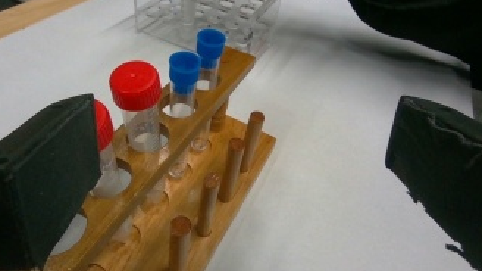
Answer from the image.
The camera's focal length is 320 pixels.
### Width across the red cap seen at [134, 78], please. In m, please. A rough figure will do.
0.02 meters

